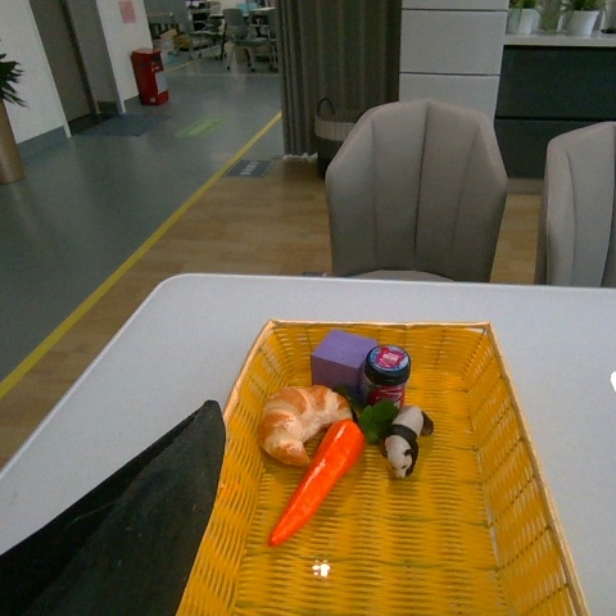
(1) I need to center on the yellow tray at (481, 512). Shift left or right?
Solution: right
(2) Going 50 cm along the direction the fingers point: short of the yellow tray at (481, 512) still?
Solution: no
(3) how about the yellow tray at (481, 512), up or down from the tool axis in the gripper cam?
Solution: down
